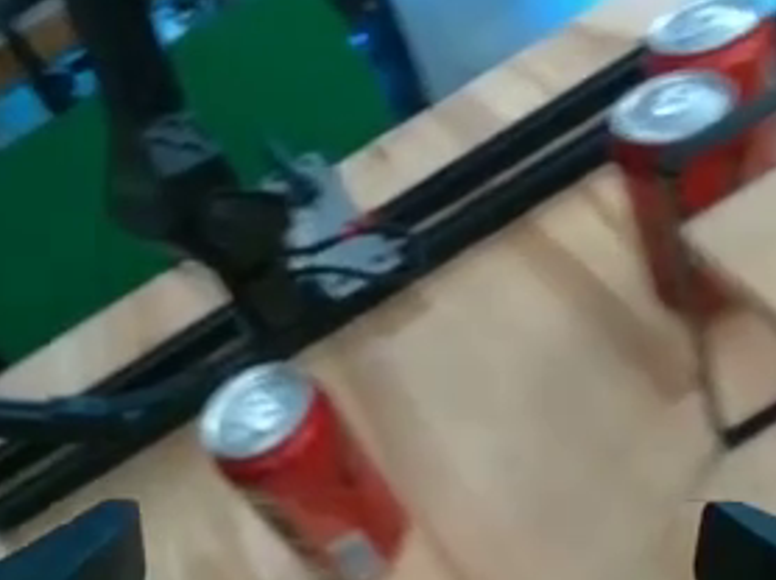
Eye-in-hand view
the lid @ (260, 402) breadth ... 57 mm
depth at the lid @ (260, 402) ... 428 mm
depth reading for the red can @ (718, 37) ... 458 mm
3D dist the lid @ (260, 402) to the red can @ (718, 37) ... 295 mm
